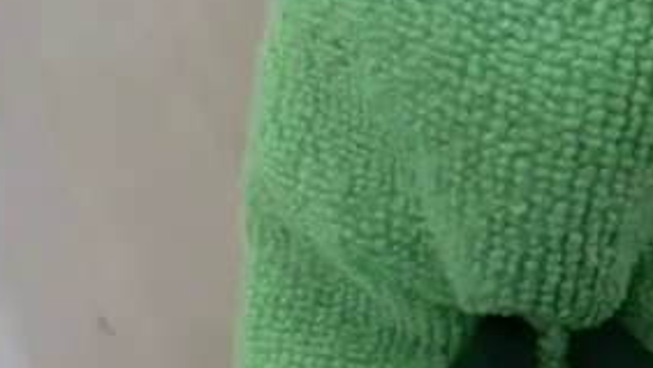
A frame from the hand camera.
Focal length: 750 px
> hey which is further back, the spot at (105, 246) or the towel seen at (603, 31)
spot at (105, 246)
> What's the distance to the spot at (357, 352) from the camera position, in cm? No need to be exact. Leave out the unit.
11
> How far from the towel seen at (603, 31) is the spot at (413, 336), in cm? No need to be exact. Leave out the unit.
5
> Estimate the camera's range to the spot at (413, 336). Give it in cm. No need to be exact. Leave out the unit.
11
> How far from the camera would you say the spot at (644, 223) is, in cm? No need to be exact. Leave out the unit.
9
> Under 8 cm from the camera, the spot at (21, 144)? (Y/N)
N
